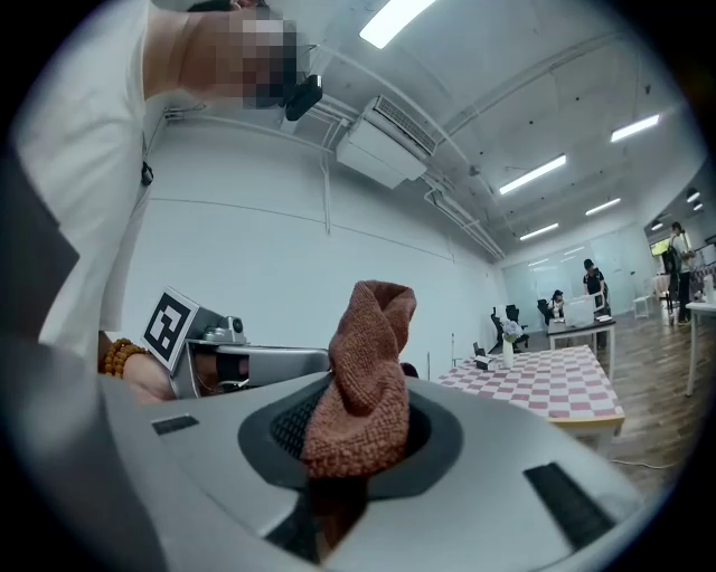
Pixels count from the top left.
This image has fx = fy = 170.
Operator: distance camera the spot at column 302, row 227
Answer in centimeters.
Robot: 136.5
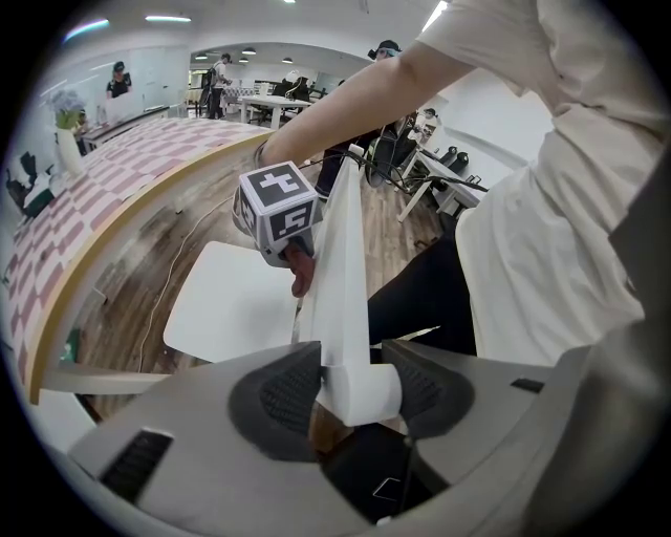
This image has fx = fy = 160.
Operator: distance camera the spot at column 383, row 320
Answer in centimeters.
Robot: 44.5
